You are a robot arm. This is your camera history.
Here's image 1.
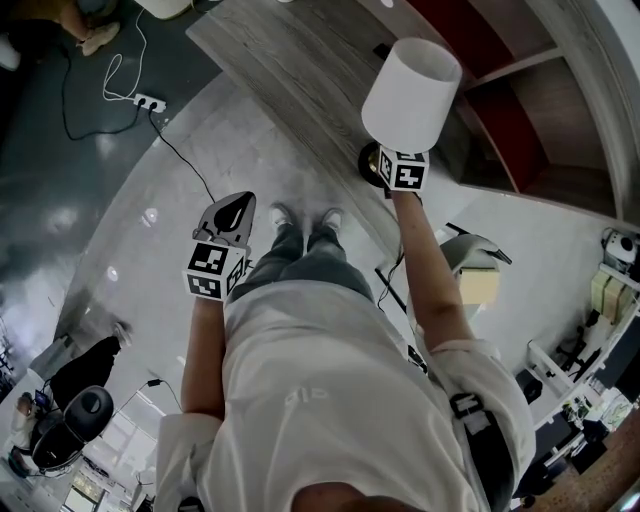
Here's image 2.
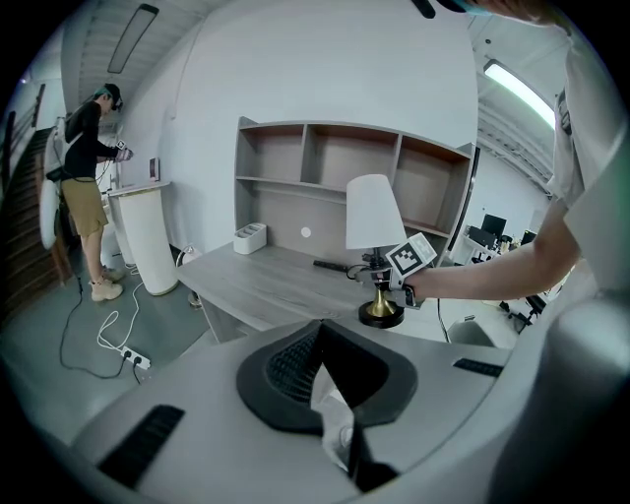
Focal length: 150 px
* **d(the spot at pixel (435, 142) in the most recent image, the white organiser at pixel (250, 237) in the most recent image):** 31in
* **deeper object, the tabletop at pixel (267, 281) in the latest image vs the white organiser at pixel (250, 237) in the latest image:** The white organiser
